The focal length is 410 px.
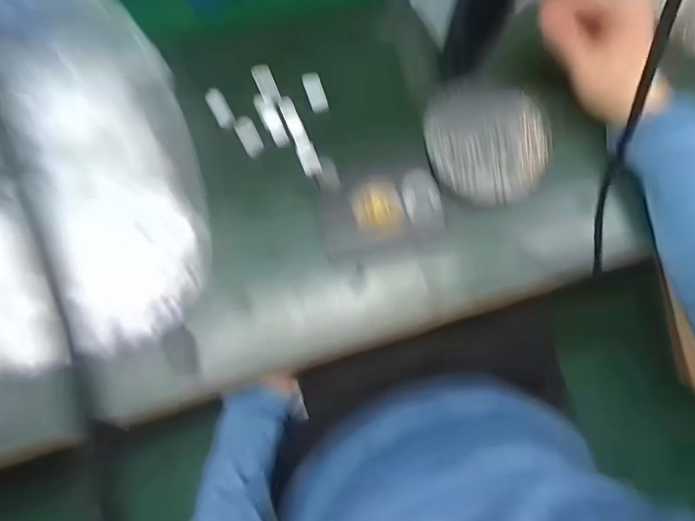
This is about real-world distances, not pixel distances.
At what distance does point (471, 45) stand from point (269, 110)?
197 millimetres

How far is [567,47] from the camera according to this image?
32.9 cm

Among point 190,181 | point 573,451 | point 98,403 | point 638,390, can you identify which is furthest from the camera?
point 98,403

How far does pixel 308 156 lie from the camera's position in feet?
1.24

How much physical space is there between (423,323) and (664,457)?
0.40 meters

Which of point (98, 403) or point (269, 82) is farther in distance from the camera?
point (98, 403)

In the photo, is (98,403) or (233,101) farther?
(98,403)

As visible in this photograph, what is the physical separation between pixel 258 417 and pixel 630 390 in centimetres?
48.6

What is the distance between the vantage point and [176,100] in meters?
0.38

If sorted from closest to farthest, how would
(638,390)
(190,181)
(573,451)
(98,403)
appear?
(573,451)
(190,181)
(638,390)
(98,403)

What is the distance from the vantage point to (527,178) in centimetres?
35.6

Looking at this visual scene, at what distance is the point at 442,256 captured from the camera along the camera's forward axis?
1.166 feet

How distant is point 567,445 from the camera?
1.091 ft

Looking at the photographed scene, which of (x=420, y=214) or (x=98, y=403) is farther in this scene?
(x=98, y=403)

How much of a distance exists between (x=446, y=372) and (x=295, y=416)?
0.20 metres

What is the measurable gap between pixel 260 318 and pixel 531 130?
11.67 inches

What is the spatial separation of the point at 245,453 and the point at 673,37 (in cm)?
60.1

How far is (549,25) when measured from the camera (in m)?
0.33

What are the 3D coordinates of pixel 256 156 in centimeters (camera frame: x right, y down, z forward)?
(-8.4, -9.9, 39.0)

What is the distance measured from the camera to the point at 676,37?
36.3cm

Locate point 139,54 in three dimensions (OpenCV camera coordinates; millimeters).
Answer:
(-182, -183, 374)

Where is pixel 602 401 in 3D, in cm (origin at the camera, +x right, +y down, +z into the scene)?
(35.6, 19.6, 54.5)

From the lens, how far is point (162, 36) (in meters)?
0.37
